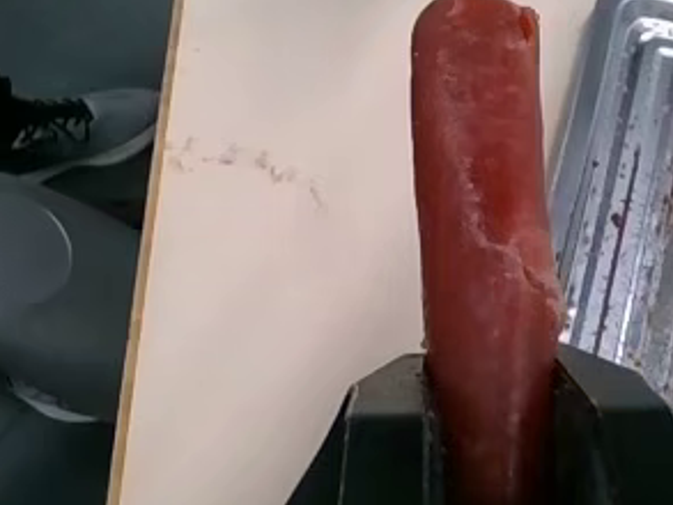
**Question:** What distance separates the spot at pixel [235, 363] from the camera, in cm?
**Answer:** The spot at pixel [235, 363] sits about 24.5 centimetres away.

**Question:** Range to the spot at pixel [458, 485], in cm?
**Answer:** Estimated at 8.0 centimetres.

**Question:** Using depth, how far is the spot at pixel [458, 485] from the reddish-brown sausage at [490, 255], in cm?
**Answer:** I get 2.1 centimetres.

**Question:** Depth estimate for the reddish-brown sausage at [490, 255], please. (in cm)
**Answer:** The camera is 8.3 centimetres from the reddish-brown sausage at [490, 255].

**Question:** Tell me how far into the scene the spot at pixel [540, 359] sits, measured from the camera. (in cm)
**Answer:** Looks like 8.1 centimetres.

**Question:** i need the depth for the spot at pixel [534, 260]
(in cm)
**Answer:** Roughly 8.4 centimetres.

